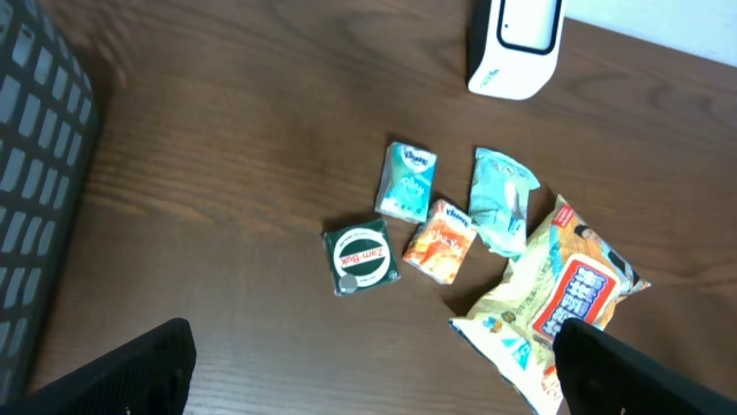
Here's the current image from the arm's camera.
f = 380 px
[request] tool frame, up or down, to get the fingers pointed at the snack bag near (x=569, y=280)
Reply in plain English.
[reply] For pointing at the snack bag near (x=569, y=280), the required vertical shift in the end effector's frame is down.
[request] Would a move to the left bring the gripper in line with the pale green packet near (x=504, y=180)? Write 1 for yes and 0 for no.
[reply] 0
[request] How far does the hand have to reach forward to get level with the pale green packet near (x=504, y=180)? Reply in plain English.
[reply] The forward offset of the pale green packet near (x=504, y=180) from the gripper's fingertips along the tool axis is 31 cm.
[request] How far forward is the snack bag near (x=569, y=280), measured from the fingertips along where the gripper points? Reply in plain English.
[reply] In the pointing direction, the distance still to close between the jaws and the snack bag near (x=569, y=280) is 23 cm.
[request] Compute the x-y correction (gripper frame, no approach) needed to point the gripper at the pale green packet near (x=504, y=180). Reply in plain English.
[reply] To line the gripper up with the pale green packet near (x=504, y=180) in its own frame, it should move 14 cm right and 8 cm down.
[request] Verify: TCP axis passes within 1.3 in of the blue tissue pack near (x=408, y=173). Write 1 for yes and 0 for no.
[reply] 0
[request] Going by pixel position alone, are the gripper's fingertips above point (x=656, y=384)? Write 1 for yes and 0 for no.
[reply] 1.
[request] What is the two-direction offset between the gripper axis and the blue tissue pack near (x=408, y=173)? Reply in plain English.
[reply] The sideways and vertical offset from the gripper's axis to the blue tissue pack near (x=408, y=173) is 4 cm right and 6 cm down.
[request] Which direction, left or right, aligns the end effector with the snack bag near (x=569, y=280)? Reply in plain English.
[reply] Relative to my fingers, the snack bag near (x=569, y=280) is on my right.
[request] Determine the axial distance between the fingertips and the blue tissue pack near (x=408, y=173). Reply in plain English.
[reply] Counting only the direction the gripper points, the blue tissue pack near (x=408, y=173) is ahead of the jaw tips by 29 cm.
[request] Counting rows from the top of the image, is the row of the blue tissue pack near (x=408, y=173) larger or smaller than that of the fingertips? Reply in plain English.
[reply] The row number is smaller for the blue tissue pack near (x=408, y=173).
